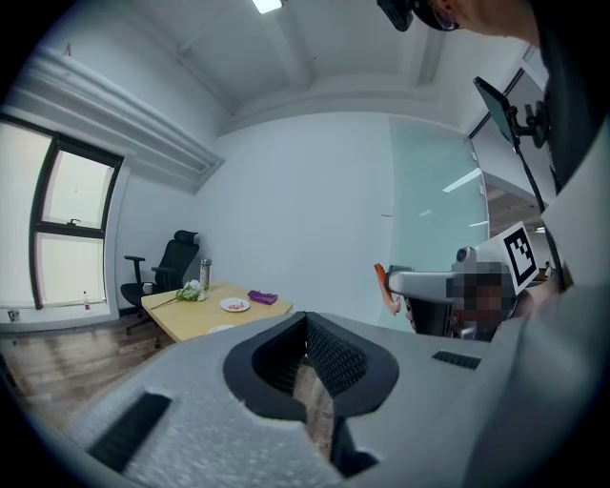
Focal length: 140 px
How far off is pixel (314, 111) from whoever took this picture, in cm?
141.1 centimetres

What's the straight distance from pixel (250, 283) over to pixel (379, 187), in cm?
148.1 centimetres

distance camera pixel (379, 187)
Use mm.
1074 millimetres

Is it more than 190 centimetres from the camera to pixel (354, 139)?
No

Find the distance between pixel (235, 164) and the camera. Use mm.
1523 millimetres

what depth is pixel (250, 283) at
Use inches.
53.5 inches

